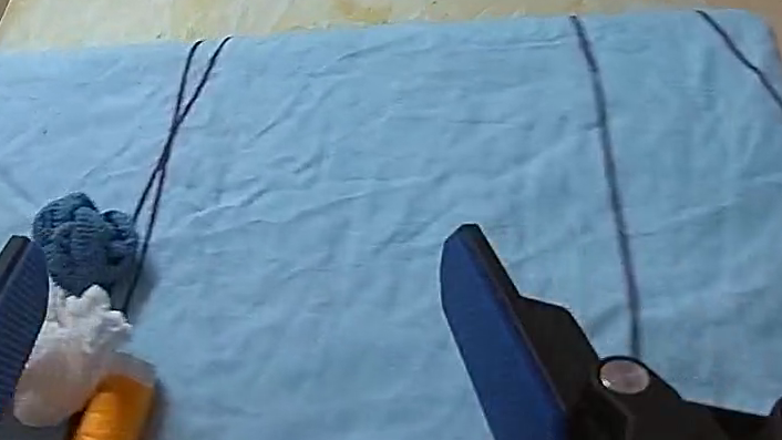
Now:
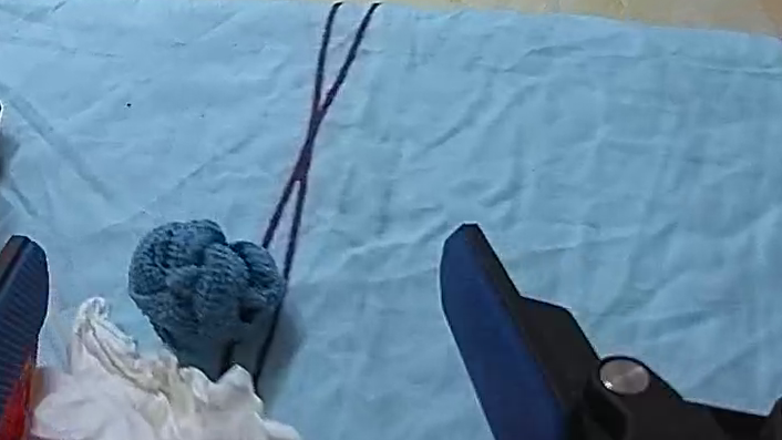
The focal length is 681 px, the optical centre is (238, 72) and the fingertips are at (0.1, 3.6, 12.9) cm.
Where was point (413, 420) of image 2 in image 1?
[236, 329]
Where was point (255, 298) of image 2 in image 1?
[118, 248]
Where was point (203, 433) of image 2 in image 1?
[70, 332]
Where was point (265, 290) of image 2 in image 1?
[124, 241]
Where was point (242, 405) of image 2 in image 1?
[96, 311]
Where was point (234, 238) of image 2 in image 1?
[106, 208]
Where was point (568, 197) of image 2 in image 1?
[361, 160]
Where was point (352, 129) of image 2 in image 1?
[202, 129]
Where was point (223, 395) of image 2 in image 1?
[84, 305]
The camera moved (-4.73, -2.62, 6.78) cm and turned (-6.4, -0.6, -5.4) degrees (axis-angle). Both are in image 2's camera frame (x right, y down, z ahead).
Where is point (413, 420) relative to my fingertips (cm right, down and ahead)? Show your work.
Same point in image 1: (236, 329)
Lens distortion: too large to triangulate
Depth by eye ≈ 14.4 cm
Right of the camera ≈ 4.2 cm
Down from the camera ≈ 8.3 cm
From the fingertips = (right, down, depth) − fingertips = (4.2, 8.3, 14.4) − (0.1, 3.6, 12.9) = (4.1, 4.7, 1.5) cm
Between the fingers? no
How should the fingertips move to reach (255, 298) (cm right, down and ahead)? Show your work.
Same point in image 1: (118, 248)
Lens distortion: small
With the camera's turn undone = (118, 248) rotated by (6.4, 0.6, 5.4) degrees = (116, 157)
Disparity in y = 157 − 298 = -141 px
Pixels from centre = 157 − 72 = 85 px
Depth = (focal length × move down − pixels from centre × move ahead) / disparity = (681 × (-2.62) − 85 × 6.78) / (-141) = (-1784.22 − 576.3) / (-141) = -2360.52 / (-141) = 16.7 cm
Right of the camera ≈ 0.4 cm
Down from the camera ≈ 5.8 cm
From the fingertips = (right, down, depth) − fingertips = (0.4, 5.8, 16.7) − (0.1, 3.6, 12.9) = (0.3, 2.2, 3.8) cm
Between the fingers? no
